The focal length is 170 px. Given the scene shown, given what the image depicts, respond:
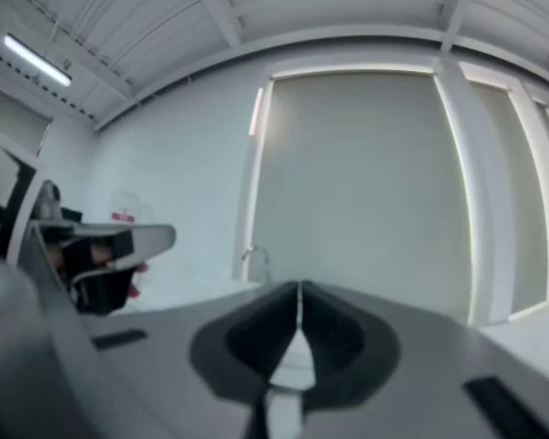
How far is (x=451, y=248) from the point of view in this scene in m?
0.78

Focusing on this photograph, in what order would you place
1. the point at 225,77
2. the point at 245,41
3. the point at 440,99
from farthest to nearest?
1. the point at 225,77
2. the point at 245,41
3. the point at 440,99

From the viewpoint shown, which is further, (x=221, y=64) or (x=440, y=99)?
(x=221, y=64)

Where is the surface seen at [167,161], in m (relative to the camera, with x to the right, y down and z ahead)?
(-1.030, -0.528, 1.482)

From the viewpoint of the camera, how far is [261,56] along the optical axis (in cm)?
130.4

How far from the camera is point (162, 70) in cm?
158.3

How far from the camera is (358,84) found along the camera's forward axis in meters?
1.10

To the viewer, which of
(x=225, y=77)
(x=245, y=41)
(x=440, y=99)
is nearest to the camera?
(x=440, y=99)

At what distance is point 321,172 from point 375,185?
1.246 feet

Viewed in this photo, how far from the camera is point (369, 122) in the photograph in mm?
1046

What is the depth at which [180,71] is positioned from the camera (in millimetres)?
1471

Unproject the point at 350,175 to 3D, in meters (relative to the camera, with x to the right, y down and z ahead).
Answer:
(0.509, -0.290, 1.067)

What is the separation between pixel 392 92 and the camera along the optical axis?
3.245 ft

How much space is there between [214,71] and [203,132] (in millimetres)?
905

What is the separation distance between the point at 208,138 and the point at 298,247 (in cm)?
113.9

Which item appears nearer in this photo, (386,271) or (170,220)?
(386,271)

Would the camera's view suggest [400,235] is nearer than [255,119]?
Yes

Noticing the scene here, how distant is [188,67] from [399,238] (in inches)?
101.25

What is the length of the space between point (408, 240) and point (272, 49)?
210.3cm

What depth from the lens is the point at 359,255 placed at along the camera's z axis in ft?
3.27

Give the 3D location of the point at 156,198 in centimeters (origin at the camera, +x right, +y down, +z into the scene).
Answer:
(-109.2, -16.5, 145.6)

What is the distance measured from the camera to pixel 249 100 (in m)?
1.24

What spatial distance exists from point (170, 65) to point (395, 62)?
2.54 metres
